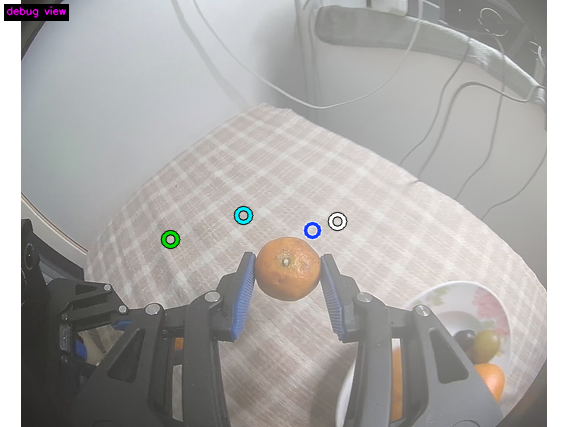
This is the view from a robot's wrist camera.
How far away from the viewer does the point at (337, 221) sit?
About 20.3 centimeters

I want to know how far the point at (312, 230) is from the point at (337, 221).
About 2.7 centimeters

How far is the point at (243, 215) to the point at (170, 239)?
About 9.7 centimeters

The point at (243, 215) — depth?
About 22.3 centimeters

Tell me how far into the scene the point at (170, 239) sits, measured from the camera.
About 21.3 centimeters

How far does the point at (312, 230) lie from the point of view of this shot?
About 20.1 centimeters

